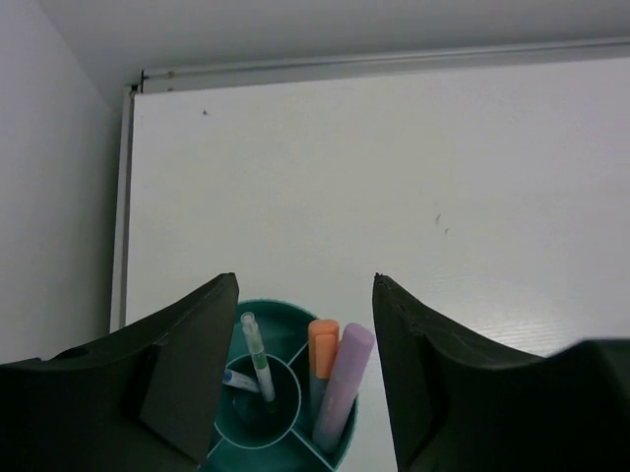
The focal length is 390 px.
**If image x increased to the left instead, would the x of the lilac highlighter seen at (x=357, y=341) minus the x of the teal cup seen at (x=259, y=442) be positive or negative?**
Negative

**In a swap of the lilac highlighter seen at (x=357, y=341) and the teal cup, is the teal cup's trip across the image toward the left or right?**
Right

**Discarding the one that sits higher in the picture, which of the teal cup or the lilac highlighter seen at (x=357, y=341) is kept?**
The teal cup

